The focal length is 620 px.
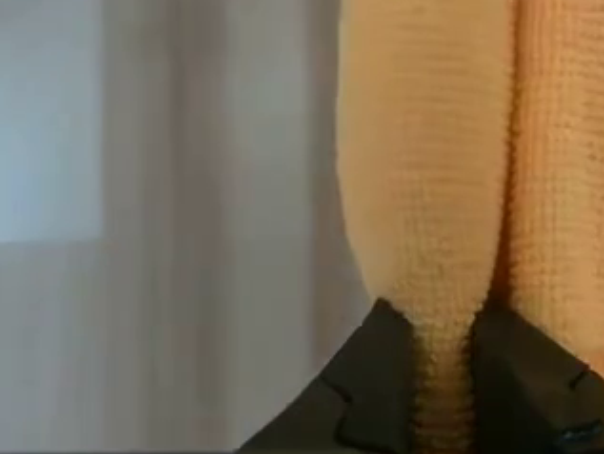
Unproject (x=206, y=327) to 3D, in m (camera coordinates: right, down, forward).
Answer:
(-0.020, 0.022, 0.138)

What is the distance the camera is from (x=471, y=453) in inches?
3.52

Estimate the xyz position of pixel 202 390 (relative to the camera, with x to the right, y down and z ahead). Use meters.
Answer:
(-0.021, 0.036, 0.140)

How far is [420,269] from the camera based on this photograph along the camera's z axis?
0.088 metres

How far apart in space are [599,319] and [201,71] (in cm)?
9.4

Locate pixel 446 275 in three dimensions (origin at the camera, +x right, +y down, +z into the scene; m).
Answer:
(0.021, 0.007, 0.088)

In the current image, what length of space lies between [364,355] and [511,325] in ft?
0.080

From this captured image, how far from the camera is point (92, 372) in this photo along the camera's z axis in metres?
0.145

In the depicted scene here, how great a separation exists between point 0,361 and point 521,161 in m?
0.126

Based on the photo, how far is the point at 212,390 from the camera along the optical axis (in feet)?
0.456

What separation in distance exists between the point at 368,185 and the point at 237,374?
0.064 m

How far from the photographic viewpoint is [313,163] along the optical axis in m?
0.132

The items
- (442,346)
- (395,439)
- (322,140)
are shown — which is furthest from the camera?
(322,140)

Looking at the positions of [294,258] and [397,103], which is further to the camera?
[294,258]

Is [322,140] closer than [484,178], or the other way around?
[484,178]

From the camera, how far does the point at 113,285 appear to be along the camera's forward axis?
143mm

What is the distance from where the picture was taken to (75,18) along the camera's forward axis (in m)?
0.144

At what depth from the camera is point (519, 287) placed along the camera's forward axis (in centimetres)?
9.4

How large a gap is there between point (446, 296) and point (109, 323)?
85mm

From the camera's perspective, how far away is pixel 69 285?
0.480 feet

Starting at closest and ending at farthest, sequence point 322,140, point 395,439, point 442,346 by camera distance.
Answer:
point 395,439
point 442,346
point 322,140

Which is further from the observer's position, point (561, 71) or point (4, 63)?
point (4, 63)
